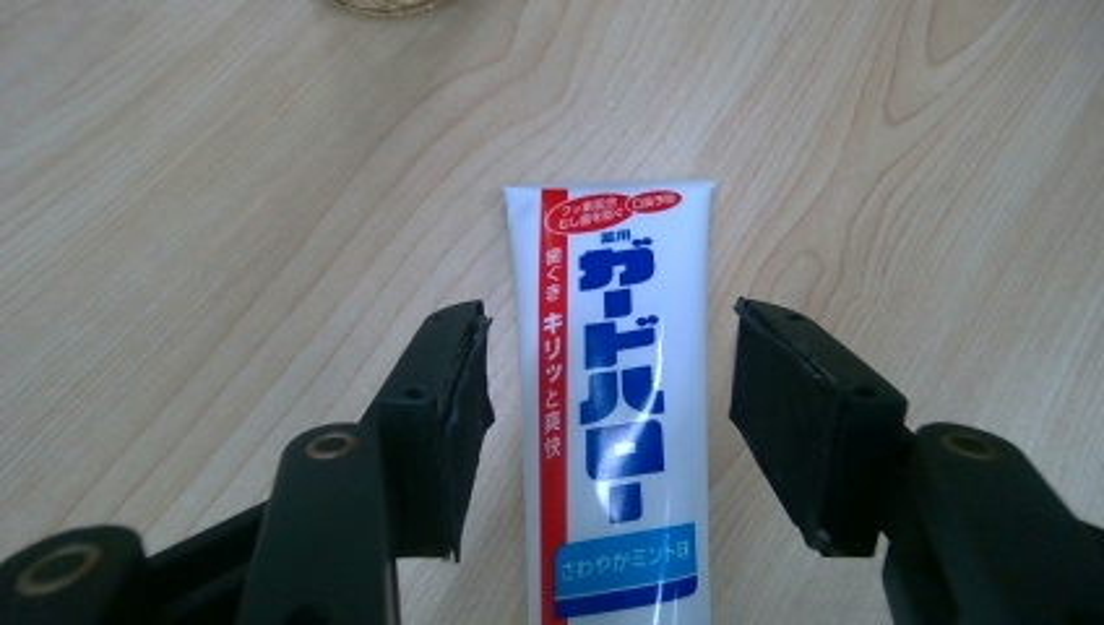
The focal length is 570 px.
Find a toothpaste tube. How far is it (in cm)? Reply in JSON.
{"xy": [610, 240], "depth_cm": 15.1}
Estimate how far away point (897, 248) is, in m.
0.170
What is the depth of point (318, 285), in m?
0.170
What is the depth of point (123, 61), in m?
0.190
